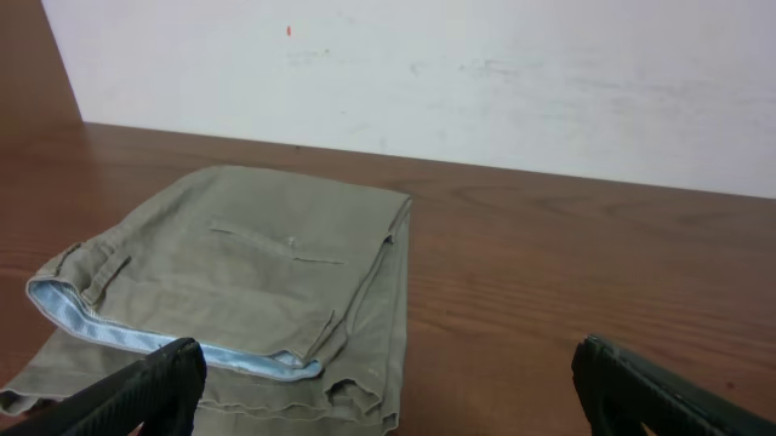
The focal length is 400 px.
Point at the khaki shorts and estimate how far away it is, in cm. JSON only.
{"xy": [243, 273], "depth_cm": 31.4}
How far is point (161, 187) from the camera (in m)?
0.472
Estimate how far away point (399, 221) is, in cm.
42.4
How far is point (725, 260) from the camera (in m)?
0.441
